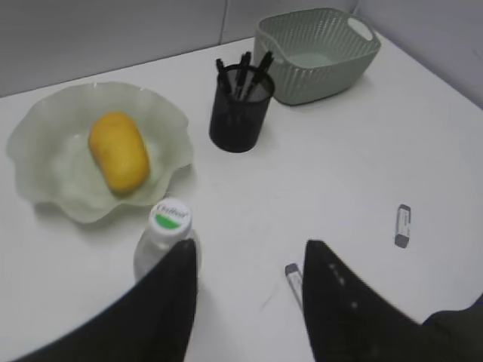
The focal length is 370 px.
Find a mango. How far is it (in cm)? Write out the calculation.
Pixel: (116, 145)
Opposite edges: (97, 163), (142, 140)
Apparent span = sqrt((142 - 97)^2 + (163 - 140)^2) = 51 px
True span ≈ 6.1 cm
Depth = focal length * true span / apparent span = 370 * 6.1 / 51 = 44.3 cm
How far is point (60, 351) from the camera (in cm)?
6.3
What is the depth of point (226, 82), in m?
0.52
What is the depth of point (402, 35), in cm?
83.8
